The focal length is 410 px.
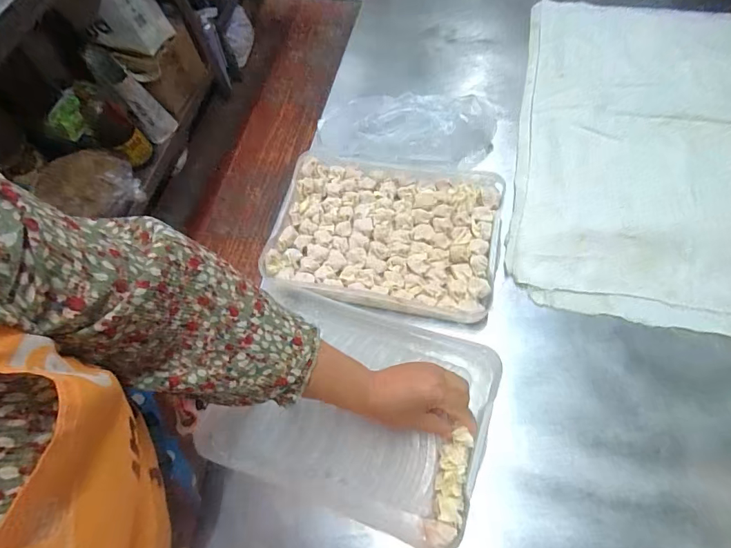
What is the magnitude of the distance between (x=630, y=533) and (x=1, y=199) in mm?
575

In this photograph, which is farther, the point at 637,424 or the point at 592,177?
the point at 592,177

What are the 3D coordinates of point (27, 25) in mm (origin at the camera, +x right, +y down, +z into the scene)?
(-907, -667, 1150)

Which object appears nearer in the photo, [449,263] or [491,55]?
[449,263]

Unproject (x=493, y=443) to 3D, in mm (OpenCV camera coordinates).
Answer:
(145, 192, 460)

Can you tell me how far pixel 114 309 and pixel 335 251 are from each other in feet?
1.073

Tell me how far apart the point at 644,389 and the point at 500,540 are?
23.2cm

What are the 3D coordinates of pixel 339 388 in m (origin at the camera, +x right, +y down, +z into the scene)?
(-0.025, 0.114, 0.410)

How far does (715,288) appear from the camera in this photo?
1.600 ft

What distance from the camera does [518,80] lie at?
69.2cm

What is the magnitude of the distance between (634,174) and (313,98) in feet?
4.982

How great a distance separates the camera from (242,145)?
5.281 ft

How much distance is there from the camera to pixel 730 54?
2.046ft

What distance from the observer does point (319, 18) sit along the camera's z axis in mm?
1977

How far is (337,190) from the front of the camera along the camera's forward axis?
1.987 ft

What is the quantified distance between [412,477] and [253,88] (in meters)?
1.880

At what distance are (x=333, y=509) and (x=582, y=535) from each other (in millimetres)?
259

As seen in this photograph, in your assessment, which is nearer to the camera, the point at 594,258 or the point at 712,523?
the point at 712,523

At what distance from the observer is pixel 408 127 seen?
617mm

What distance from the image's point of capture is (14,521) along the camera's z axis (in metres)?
0.175

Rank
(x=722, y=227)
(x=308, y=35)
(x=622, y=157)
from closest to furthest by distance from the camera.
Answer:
(x=722, y=227) < (x=622, y=157) < (x=308, y=35)

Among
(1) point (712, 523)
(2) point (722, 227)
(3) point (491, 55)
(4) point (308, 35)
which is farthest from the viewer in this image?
(4) point (308, 35)

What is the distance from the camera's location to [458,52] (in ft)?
2.433
